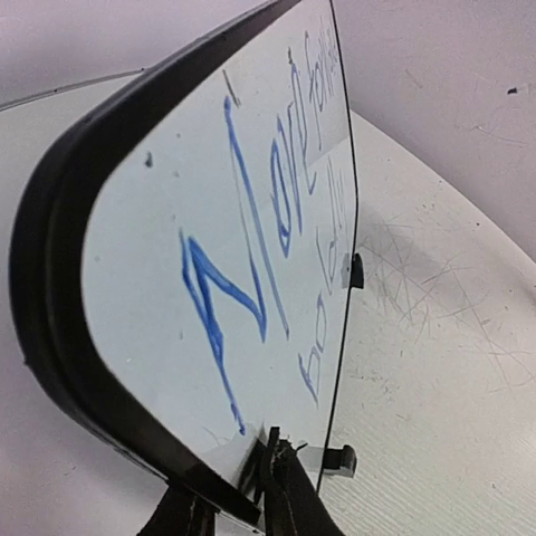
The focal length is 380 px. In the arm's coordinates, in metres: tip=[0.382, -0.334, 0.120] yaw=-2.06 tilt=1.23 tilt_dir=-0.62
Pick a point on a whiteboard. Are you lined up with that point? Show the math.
Whiteboard: pixel (220, 231)
Going straight down, the gripper lands at: (170, 500)
Offset right in the picture ~ -0.024 m (measured in the arm's xy plane; from this camera angle, the point appears right of the landing spot)
Offset up in the picture ~ 0.027 m
Picture right, in the arm's axes = (cos(yaw), sin(yaw)) = (cos(-2.06), sin(-2.06)) = (-0.470, -0.883)
Picture up, in the arm's axes = (-sin(yaw), cos(yaw)) = (0.883, -0.470)
Move = offset right * picture right + offset up * picture up = -0.024 * (-0.470, -0.883) + 0.027 * (0.883, -0.470) = (0.035, 0.009) m
New position = tip + move = (0.382, -0.334) + (0.035, 0.009) = (0.417, -0.325) m
Distance to move = sqrt(0.035**2 + 0.009**2) = 0.036 m
Lined up (within 0.02 m)? 0.036 >= 0.02, so no
